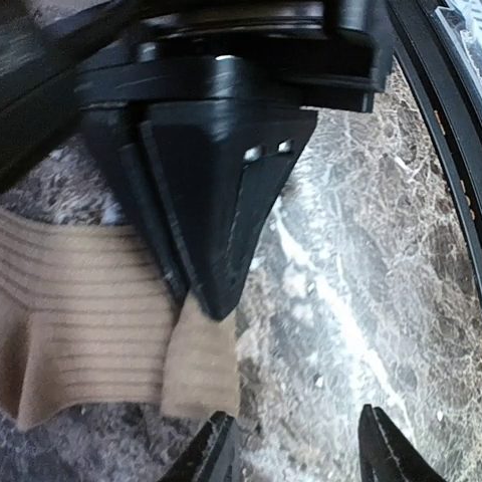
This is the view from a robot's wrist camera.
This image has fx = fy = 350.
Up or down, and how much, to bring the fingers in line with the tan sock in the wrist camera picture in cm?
0.9 cm up

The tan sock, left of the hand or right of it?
Left

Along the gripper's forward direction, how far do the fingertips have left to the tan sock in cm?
3.6 cm

